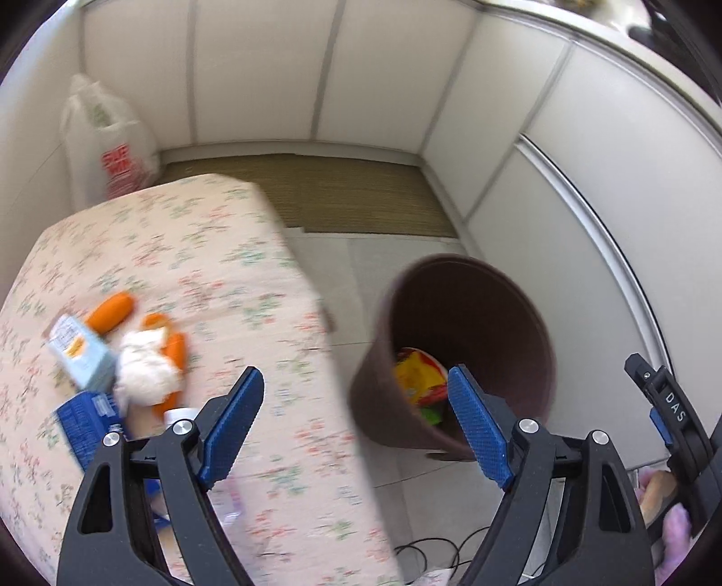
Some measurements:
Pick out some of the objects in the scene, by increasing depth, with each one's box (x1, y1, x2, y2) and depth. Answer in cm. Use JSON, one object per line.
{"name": "crumpled white tissue", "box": [114, 328, 181, 415], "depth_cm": 17.8}
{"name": "orange carrot", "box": [152, 332, 186, 418], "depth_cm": 22.1}
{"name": "brown trash bin", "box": [349, 254, 555, 460], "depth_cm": 42.7}
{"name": "brown floor mat", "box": [158, 155, 456, 237], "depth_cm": 80.0}

